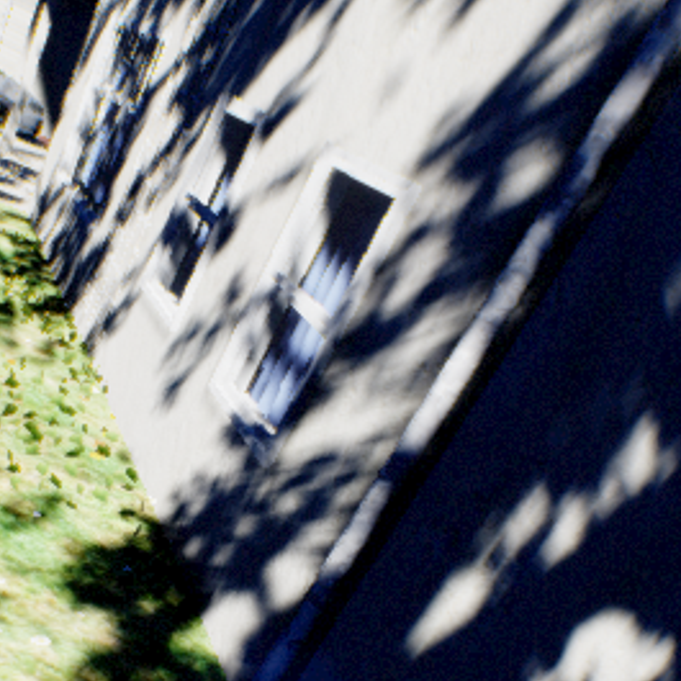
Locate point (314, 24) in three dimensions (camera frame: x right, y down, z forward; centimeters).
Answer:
(-23, -194, 578)

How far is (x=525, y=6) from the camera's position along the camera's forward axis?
13.3 feet

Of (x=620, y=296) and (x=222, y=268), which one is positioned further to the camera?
(x=222, y=268)

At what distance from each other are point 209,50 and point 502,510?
16.6 feet

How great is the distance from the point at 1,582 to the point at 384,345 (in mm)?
2219

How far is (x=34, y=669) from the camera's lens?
3.39 metres

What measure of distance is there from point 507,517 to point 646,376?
81cm

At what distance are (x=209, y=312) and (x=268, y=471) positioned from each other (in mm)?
1653

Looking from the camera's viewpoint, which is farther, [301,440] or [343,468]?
[301,440]

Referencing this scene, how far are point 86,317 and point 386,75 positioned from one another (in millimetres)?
4450

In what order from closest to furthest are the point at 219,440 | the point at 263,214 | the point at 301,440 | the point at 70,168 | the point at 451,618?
1. the point at 451,618
2. the point at 301,440
3. the point at 219,440
4. the point at 263,214
5. the point at 70,168

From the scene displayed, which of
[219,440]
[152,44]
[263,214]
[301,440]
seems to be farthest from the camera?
[152,44]

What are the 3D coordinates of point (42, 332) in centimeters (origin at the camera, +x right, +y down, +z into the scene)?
(-281, -6, 751)

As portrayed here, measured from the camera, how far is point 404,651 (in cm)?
385

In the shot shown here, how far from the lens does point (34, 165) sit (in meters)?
16.2

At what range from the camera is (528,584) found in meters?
4.01

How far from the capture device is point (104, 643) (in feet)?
12.6

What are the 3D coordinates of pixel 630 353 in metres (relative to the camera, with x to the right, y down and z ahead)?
(1.14, 0.10, 3.64)

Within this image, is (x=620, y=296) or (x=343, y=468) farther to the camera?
(x=343, y=468)

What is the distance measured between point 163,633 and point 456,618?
1546mm

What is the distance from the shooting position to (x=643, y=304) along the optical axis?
11.7 ft

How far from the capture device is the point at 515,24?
4066mm

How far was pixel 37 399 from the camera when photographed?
6.19 metres
